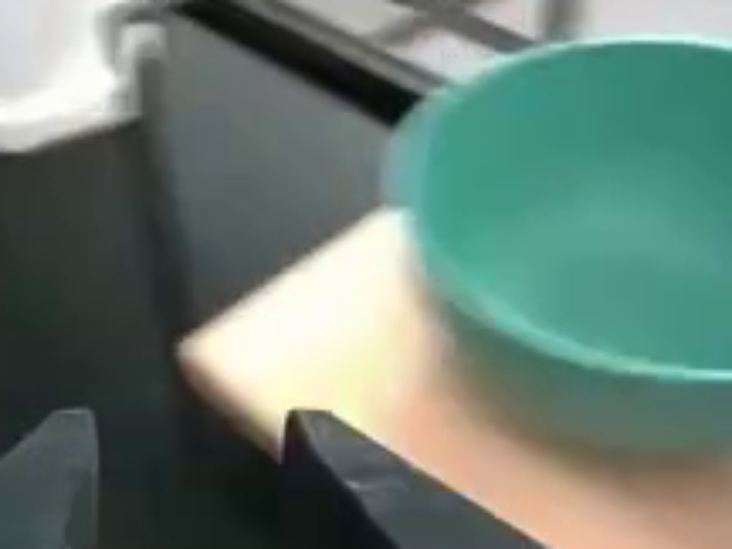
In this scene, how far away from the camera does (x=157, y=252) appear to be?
497mm

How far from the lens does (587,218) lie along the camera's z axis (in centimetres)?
40.3

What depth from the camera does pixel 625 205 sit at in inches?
15.83

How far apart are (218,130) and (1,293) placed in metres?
0.15

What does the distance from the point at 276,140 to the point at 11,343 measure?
0.17 meters

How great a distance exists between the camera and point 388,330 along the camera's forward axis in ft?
1.31

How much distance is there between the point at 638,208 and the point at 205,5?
32.7cm

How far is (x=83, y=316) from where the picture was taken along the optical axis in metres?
0.47

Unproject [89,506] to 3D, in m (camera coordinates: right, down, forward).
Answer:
(-0.023, 0.019, 0.088)

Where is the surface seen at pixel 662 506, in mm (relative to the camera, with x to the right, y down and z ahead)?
(84, 68, 352)

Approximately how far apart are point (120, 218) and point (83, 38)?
0.300 feet

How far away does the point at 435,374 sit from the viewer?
38.6 centimetres

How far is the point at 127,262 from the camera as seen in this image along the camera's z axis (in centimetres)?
49.2

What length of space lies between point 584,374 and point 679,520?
0.08 m

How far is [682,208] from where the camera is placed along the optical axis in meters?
0.40

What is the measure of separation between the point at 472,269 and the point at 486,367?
2.46 inches

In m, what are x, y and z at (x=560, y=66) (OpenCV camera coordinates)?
(0.061, -0.068, 0.385)

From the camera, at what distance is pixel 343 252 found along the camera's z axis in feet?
1.40
